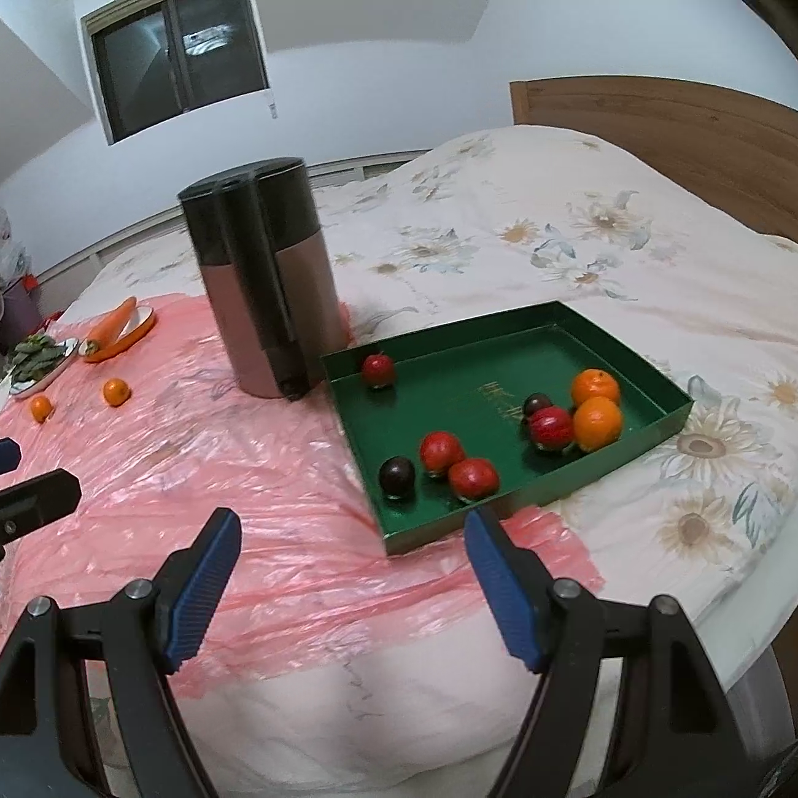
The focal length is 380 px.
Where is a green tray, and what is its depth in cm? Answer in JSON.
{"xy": [467, 375], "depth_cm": 35.9}
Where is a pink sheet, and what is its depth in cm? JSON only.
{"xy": [313, 591], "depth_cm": 20.2}
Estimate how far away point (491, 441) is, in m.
0.286
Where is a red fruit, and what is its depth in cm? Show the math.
Pixel: (440, 450)
Edge pixels: (423, 465), (456, 437)
Apparent size = √((456 − 423)² + (465 − 437)²) = 43 px
Physical size ≈ 3.0 cm
Depth = focal length × physical size / apparent size = 380 × 3.0 / 43 = 26.5 cm
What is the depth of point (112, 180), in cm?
147.5
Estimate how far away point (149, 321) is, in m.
0.603
